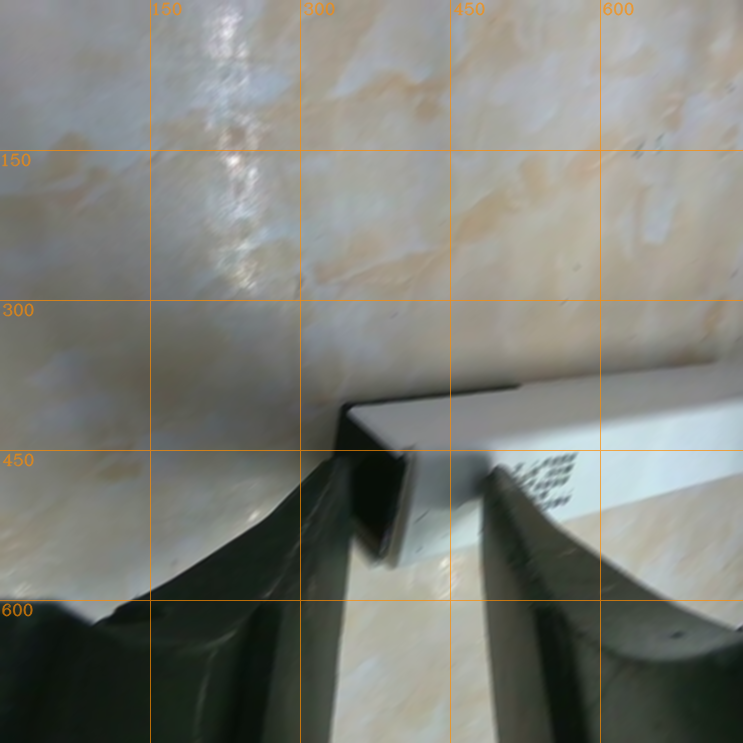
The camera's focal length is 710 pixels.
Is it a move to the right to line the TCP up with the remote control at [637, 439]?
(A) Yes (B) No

(A)

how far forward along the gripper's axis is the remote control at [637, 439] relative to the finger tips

2.6 cm

